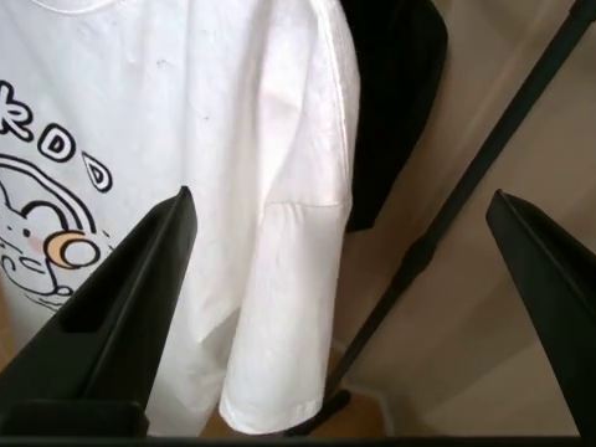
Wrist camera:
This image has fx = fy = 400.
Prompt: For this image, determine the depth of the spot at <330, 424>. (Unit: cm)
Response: ~111.0 cm

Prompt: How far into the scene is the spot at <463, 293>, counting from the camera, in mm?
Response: ~820 mm

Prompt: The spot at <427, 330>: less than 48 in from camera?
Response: Yes

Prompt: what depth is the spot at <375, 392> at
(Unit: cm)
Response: ~118.4 cm

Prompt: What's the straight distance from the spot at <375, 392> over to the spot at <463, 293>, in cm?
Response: ~52.6 cm

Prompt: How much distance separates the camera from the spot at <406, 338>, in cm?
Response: ~99.9 cm

